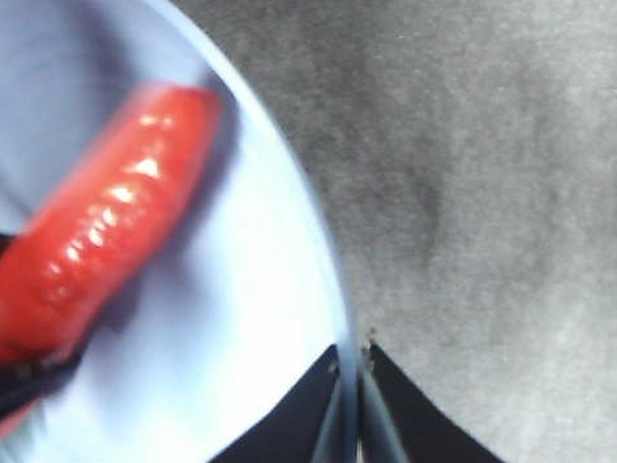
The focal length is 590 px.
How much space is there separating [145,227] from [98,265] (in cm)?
1.6

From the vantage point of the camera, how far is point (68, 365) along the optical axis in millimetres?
183

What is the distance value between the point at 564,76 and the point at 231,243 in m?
0.11

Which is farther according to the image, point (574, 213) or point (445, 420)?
point (574, 213)

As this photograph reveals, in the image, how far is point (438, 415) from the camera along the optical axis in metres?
0.09

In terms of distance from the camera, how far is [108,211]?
0.15m

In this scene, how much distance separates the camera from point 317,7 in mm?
220

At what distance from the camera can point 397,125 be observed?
0.661ft

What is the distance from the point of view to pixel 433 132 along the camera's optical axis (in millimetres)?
194

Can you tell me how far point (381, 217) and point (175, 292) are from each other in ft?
0.24

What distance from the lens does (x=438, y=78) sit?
19.3cm

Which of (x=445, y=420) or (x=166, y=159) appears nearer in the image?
(x=445, y=420)

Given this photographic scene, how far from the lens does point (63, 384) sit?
0.19 metres

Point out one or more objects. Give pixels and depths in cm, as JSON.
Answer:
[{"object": "carrot", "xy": [94, 249], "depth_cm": 15.3}]

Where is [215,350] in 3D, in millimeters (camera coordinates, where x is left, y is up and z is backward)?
(27, -35, -172)

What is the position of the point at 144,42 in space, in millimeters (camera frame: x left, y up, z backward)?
(41, 48, -155)

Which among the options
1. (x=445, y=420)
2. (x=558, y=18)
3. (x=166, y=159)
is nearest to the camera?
(x=445, y=420)

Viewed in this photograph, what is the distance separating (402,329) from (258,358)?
59 millimetres
